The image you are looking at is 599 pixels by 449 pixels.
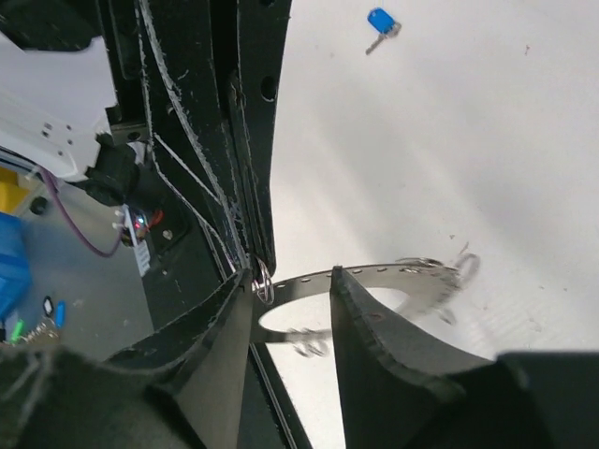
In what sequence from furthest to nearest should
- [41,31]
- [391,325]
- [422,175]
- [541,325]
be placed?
1. [422,175]
2. [541,325]
3. [41,31]
4. [391,325]

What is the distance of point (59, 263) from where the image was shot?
752 mm

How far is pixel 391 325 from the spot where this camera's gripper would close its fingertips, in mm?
62

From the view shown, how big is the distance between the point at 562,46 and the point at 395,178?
0.653 feet

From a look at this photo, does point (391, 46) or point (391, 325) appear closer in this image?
point (391, 325)

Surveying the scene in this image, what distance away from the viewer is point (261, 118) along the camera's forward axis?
15.8 cm

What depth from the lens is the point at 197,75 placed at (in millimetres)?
143

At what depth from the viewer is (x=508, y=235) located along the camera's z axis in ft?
1.19

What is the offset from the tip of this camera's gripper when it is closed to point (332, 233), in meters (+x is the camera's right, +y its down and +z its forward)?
(0.041, -0.009, 0.310)

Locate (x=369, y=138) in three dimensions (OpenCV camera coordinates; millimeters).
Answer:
(81, -100, 472)

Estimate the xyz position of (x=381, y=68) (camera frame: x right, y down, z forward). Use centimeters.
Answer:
(10.0, -19.1, 49.5)

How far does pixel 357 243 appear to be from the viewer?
439 mm

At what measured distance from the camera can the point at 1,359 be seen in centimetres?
3.3

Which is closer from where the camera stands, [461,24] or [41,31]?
[41,31]

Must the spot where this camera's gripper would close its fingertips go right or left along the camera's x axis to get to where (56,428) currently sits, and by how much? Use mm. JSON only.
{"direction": "left", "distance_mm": 16}

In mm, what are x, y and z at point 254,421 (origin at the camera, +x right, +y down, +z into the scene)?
(-50, 217, 440)

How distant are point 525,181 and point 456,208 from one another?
0.06 meters

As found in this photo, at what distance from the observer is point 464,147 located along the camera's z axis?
409 millimetres

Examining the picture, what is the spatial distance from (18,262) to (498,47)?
2.922 ft

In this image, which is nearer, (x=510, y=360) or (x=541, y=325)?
(x=510, y=360)

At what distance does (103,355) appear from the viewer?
604mm

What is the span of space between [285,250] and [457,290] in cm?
20.1

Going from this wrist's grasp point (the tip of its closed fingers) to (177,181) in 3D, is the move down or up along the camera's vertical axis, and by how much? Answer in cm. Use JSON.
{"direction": "up", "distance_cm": 4.0}

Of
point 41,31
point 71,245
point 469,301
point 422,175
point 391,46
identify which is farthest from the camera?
point 71,245

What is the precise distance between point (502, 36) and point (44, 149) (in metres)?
0.54

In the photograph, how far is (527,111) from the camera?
1.271ft

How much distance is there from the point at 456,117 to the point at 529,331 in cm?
22.2
